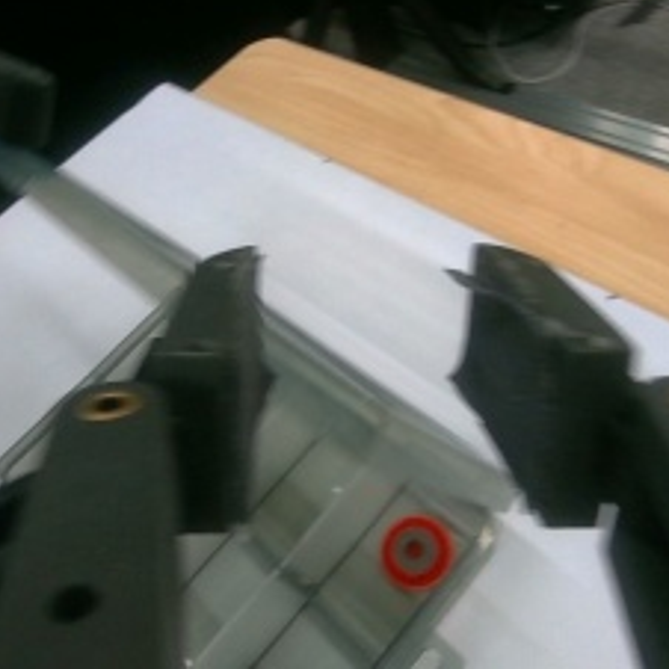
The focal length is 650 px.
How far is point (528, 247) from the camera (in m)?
0.36
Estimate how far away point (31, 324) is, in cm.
41.8
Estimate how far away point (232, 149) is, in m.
0.46
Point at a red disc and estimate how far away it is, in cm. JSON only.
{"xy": [418, 546], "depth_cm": 26.2}
